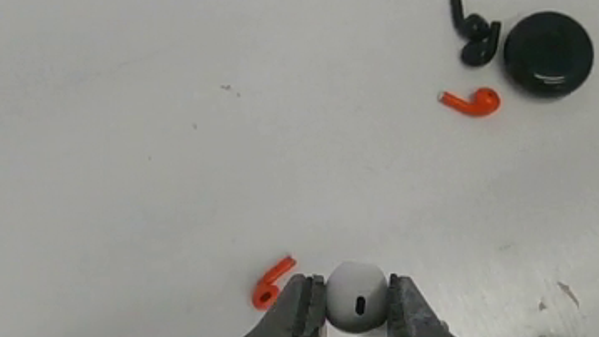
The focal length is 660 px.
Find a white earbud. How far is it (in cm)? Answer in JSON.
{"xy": [354, 284], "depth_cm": 14.3}
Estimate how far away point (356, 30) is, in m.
0.372
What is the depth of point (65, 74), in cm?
36.3
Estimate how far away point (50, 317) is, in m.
0.338
